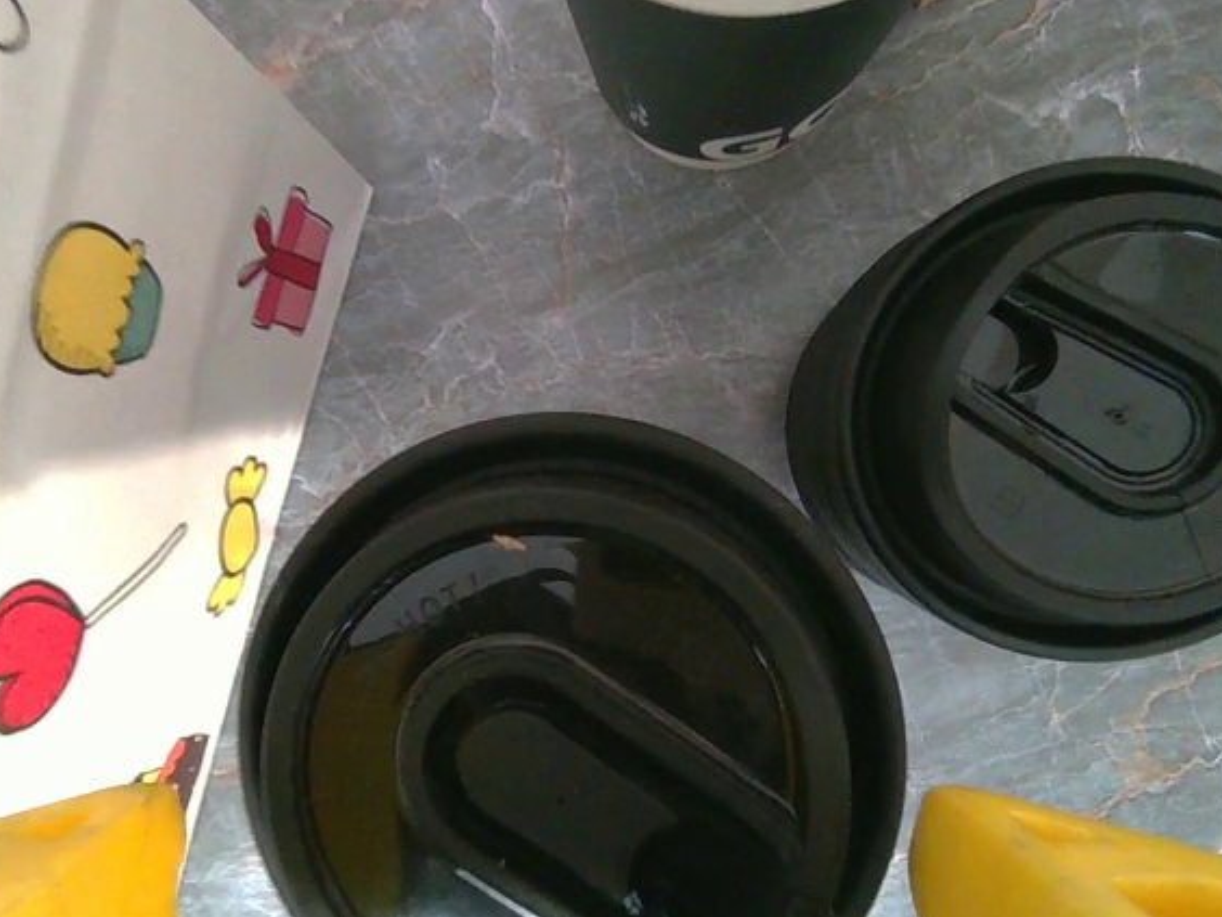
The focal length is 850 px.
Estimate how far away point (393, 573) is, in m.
0.109
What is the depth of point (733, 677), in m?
0.105
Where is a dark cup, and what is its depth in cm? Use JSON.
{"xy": [716, 81], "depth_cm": 15.1}
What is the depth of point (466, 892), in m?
0.108
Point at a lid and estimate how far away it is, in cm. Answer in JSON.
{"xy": [570, 788], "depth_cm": 10.5}
